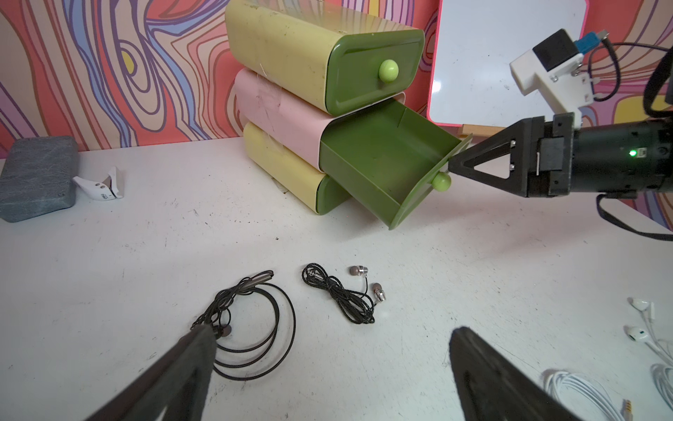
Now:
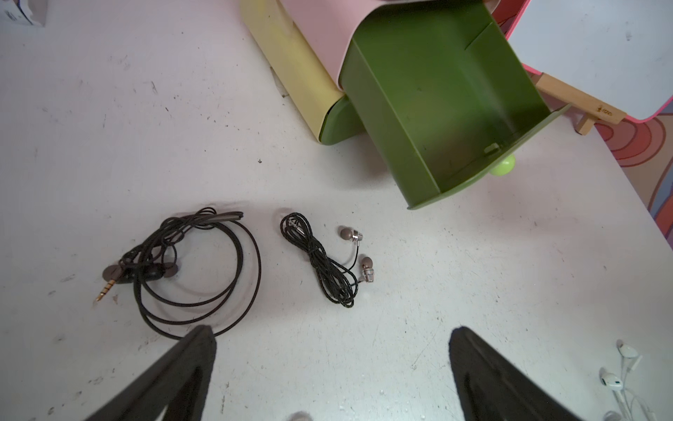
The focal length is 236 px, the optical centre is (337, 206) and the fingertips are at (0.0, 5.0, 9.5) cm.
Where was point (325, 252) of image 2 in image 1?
[341, 285]
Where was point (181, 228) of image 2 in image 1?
[230, 295]
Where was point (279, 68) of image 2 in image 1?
[278, 176]
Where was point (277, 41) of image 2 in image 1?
[275, 159]
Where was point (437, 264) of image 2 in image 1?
[436, 276]
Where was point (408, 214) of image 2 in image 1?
[399, 245]
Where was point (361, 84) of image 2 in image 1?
[334, 164]
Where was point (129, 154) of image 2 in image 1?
[185, 258]
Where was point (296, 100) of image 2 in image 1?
[294, 192]
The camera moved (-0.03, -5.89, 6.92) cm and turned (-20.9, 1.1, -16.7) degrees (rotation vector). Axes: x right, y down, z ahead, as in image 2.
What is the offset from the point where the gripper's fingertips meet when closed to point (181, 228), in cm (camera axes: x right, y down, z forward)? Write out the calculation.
Same point in image 1: (230, 295)
Lens distortion: small, but non-square pixels can throw off triangulation
Depth: about 19.7 cm
Right of the camera: about -13.1 cm
Down from the camera: about 1.7 cm
Offset = (right, down, depth) - fingertips = (-13.1, 1.7, 19.7) - (0.0, 5.0, 9.5) = (-13.1, -3.3, 10.2) cm
Between the fingers? no
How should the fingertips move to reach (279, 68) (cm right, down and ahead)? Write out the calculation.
Same point in image 1: (278, 176)
Lens distortion: small
Corrected for the turn = (278, 176) rotated by (20.9, -1.1, 16.7) degrees = (291, 61)
Disparity in x = 291 - 279 = 12 px
Pixels from centre = 291 - 337 = -46 px
Depth = (focal length * move right - pixels from centre * move ahead) / disparity = (236 * (-0.03) - (-46) * 6.92) / 12 = (-7.08 - (-318.32)) / 12 = 311.24 / 12 = 25.9 cm
Right of the camera: about -6.5 cm
Down from the camera: about -14.2 cm
Offset = (right, down, depth) - fingertips = (-6.5, -14.2, 25.9) - (0.0, 5.0, 9.5) = (-6.5, -19.2, 16.4) cm
Between the fingers? no
